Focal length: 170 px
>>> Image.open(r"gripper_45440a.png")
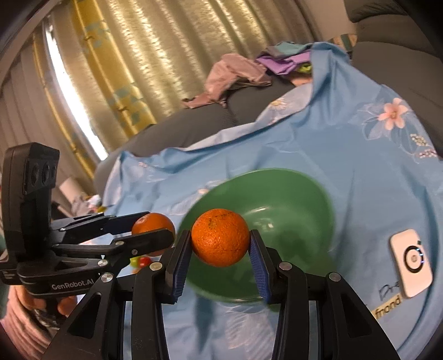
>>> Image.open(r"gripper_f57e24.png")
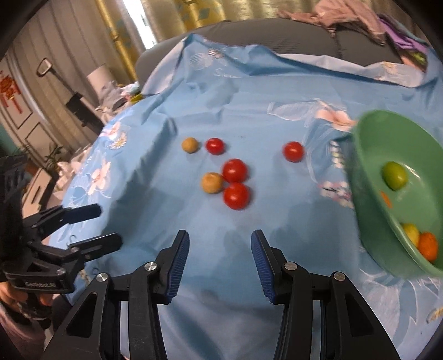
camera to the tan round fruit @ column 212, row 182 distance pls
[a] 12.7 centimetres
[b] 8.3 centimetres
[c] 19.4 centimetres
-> [c]
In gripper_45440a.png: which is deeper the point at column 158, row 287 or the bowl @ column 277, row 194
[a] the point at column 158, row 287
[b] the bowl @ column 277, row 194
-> [b]
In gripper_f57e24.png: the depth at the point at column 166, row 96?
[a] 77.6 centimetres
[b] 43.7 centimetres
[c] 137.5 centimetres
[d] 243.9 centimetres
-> [b]
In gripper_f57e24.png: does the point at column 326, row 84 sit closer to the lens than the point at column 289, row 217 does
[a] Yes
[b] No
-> [b]
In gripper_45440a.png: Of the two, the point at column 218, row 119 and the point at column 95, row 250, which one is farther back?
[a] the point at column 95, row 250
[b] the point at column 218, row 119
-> [b]
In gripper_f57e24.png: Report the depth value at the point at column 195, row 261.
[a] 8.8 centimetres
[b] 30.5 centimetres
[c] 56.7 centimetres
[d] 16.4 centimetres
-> [d]
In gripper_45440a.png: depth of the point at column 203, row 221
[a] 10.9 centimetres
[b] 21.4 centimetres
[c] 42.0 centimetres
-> [a]
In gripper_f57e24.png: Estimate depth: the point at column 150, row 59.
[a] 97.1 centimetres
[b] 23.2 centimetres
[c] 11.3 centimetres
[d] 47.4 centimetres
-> [d]
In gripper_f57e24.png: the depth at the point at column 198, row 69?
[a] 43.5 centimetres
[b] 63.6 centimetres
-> [a]
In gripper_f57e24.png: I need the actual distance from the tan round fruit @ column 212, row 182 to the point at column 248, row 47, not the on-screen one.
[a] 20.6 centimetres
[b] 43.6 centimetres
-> [b]
